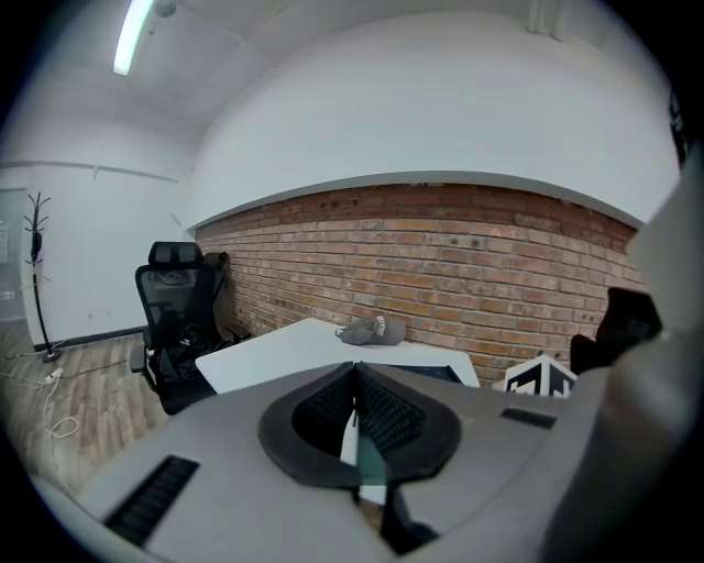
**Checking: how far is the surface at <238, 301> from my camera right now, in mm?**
1300 mm

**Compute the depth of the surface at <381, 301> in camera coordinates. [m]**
0.746 m

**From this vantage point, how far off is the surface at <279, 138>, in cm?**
78.8 cm

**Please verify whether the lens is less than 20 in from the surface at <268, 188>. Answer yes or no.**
no

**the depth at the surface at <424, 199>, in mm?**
633 mm

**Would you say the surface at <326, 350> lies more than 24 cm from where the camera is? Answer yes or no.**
yes

